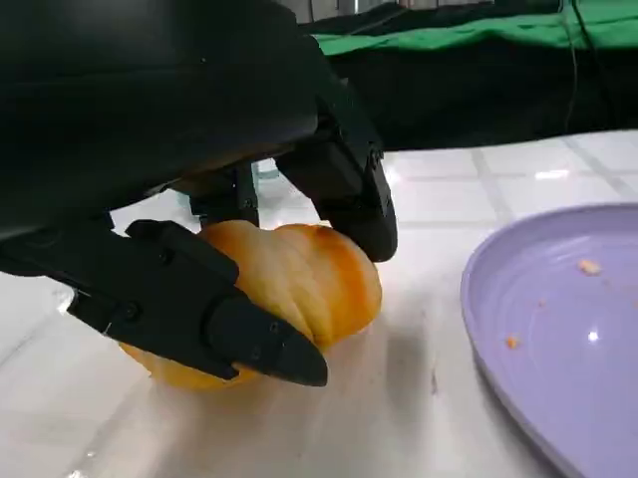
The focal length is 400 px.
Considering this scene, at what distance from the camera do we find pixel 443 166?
0.380 metres

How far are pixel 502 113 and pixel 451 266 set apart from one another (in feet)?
1.440

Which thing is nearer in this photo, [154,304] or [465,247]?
[154,304]

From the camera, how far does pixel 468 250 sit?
243 mm

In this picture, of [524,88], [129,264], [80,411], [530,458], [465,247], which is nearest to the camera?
[129,264]

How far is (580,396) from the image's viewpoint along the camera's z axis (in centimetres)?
14.2

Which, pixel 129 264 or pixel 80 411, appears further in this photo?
pixel 80 411

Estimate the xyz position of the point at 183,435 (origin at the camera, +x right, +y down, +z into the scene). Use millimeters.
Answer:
(-53, 75, 148)

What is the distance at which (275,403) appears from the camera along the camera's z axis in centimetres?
15.7

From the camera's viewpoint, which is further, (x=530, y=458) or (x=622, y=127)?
(x=622, y=127)

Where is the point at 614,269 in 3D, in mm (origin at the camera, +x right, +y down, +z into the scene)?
(149, 15, 200)

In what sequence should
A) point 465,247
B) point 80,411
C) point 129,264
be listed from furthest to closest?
point 465,247, point 80,411, point 129,264

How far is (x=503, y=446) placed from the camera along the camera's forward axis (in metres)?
0.131

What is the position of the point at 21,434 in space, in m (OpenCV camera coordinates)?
(-0.123, 0.079, 0.157)

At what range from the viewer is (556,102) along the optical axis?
0.553 meters

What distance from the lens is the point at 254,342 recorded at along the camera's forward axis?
9.8 cm

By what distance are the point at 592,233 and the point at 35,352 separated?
0.303 metres

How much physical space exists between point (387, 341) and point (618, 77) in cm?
58.0

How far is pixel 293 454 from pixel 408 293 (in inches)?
4.10

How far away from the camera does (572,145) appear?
39.2 centimetres

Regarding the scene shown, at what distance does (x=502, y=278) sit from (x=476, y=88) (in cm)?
46.0

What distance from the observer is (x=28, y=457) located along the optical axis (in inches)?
5.82

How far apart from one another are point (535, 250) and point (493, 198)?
0.108 metres
